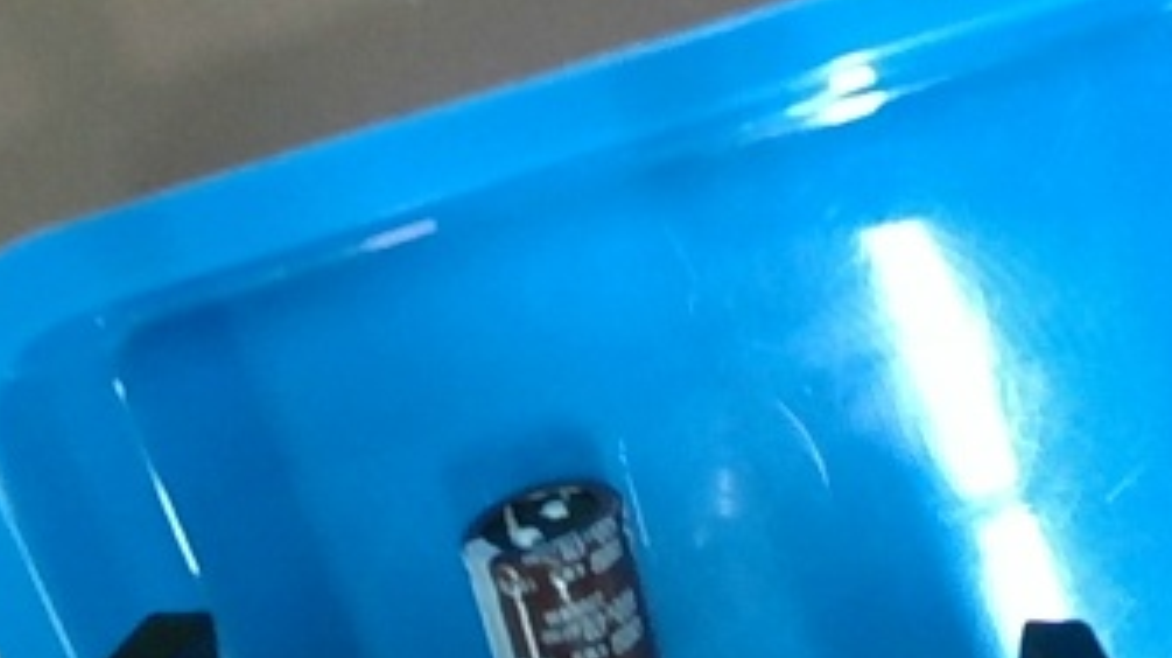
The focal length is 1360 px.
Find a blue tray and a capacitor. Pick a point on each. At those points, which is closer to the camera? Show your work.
Blue tray: at (991, 285), depth ~ 25.9 cm
Capacitor: at (547, 551), depth ~ 23.5 cm
Compare the depths: 23.5 < 25.9
Closer: capacitor
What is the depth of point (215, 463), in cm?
25.4
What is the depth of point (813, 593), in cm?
26.9
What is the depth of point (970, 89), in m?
0.250
